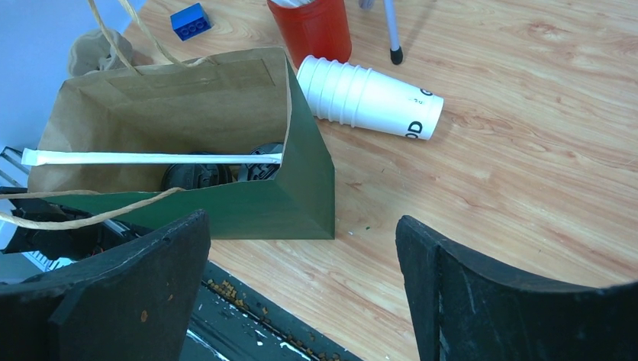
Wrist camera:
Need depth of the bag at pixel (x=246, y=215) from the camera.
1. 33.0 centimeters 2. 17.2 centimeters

1. 33.0 centimeters

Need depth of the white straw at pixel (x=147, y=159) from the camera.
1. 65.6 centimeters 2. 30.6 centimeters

2. 30.6 centimeters

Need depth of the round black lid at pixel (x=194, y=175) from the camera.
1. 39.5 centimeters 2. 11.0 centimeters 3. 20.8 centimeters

1. 39.5 centimeters

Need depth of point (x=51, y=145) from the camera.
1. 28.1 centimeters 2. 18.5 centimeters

1. 28.1 centimeters

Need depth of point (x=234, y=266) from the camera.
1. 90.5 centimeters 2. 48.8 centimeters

2. 48.8 centimeters

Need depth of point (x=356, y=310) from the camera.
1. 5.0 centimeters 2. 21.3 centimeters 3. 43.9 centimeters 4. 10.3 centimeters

3. 43.9 centimeters

